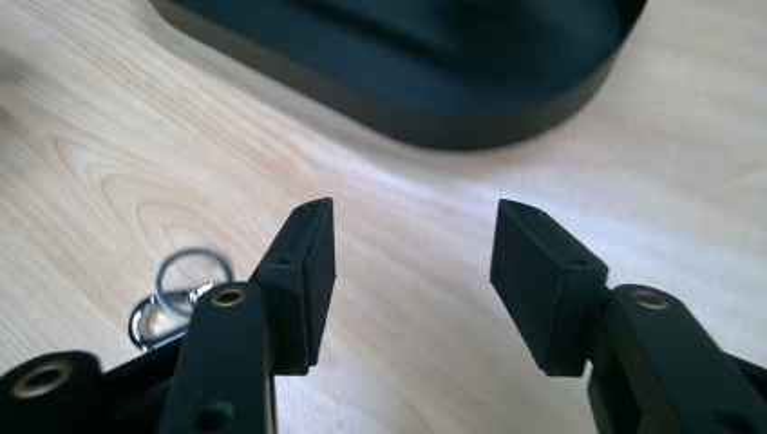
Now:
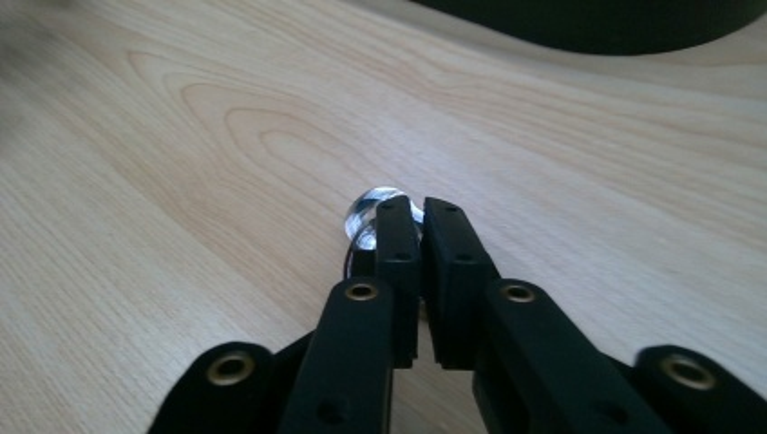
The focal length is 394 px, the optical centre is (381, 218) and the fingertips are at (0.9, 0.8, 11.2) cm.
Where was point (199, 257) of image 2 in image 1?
[118, 341]
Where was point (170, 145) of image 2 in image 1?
[93, 237]
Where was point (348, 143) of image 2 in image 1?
[234, 238]
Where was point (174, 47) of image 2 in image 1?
[94, 136]
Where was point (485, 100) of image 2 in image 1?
[345, 196]
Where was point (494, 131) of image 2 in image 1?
[349, 227]
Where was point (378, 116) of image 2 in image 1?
[259, 211]
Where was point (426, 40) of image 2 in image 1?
[303, 133]
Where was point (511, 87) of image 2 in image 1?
[366, 184]
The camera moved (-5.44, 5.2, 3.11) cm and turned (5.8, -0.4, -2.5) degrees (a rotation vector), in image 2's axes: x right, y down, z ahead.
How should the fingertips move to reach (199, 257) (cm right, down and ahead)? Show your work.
In image 1: (118, 341)
Lens distortion: small
Corrected for the turn = (118, 341) rotated by (-5.8, 0.4, 2.5) degrees = (106, 374)
Disparity in y = 374 − 257 = 117 px
Pixels from centre = 374 − 218 = 156 px
Depth = (focal length × move down − pixels from centre × move ahead) / disparity = (394 × 5.2 − 156 × 3.11) / 117 = (2048.8 − 485.16) / 117 = 1563.64 / 117 = 13.4 cm
Right of the camera = (x − centre x) × depth / focal length = (199 − 381) × 13.4 / 394 = -6.2 cm
Down from the camera = (y − centre y) × depth / focal length = (257 − 218) × 13.4 / 394 = 1.3 cm
Offset = (right, down, depth) − fingertips = (-6.2, 1.3, 13.4) − (0.9, 0.8, 11.2) = (-7.1, 0.5, 2.2) cm
Is that point where the fingertips would close? no
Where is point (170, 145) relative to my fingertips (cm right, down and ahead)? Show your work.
In image 1: (93, 237)
Lens distortion: small
Corrected for the turn = (93, 237) rotated by (-5.8, 0.4, 2.5) degrees = (93, 264)
Disparity in y = 264 − 145 = 119 px
Pixels from centre = 264 − 218 = 46 px
Depth = (focal length × move down − pixels from centre × move ahead) / disparity = (394 × 5.2 − 46 × 3.11) / 119 = (2048.8 − 143.06) / 119 = 1905.74 / 119 = 16.0 cm
Right of the camera = (x − centre x) × depth / focal length = (170 − 381) × 16.0 / 394 = -8.6 cm
Down from the camera = (y − centre y) × depth / focal length = (145 − 218) × 16.0 / 394 = -3.0 cm
Offset = (right, down, depth) − fingertips = (-8.6, -3.0, 16.0) − (0.9, 0.8, 11.2) = (-9.5, -3.8, 4.8) cm
Is that point where the fingertips would close? no
